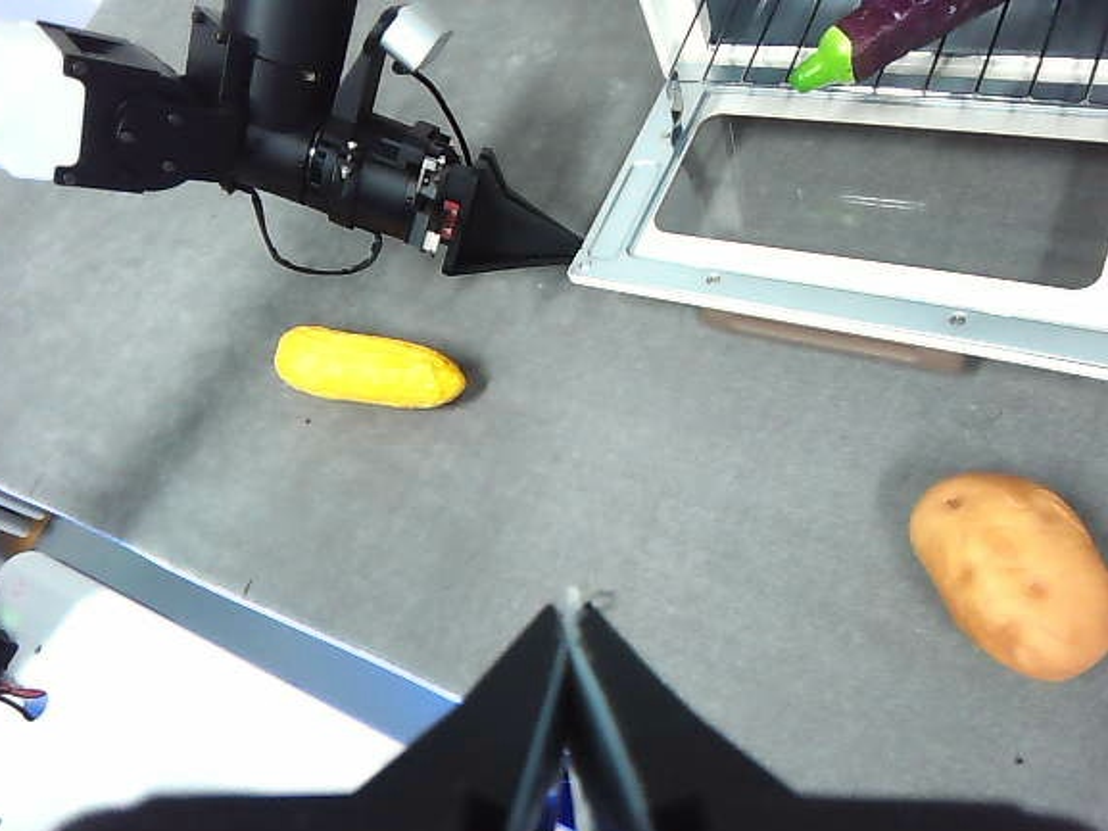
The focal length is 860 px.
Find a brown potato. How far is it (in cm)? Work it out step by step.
Pixel: (1012, 572)
Opposite edges: (960, 475), (1080, 674)
Apparent size = sqrt((1080 - 960)**2 + (674 - 475)**2) = 232 px
True size ~ 8.9 cm
Depth = focal length * true size / apparent size = 860 * 8.9 / 232 = 33.0 cm
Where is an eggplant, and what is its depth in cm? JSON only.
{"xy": [893, 35], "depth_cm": 41.3}
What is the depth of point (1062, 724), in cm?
36.2
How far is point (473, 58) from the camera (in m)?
0.660
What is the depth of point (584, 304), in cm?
53.3
